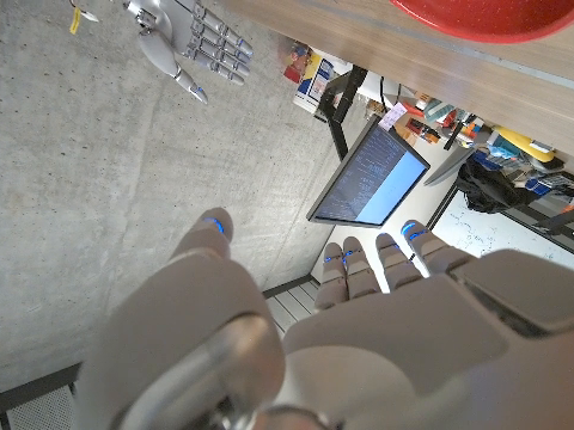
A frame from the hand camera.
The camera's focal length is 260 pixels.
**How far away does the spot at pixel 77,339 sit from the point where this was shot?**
about 4.0 ft

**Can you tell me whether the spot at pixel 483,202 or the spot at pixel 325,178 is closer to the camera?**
the spot at pixel 483,202

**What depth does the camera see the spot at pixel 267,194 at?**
about 5.5 ft

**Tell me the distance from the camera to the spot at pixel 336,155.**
about 6.7 ft

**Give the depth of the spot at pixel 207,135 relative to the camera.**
about 3.9 ft

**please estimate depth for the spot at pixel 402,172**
about 3.4 ft

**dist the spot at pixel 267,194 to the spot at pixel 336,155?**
about 2.3 ft

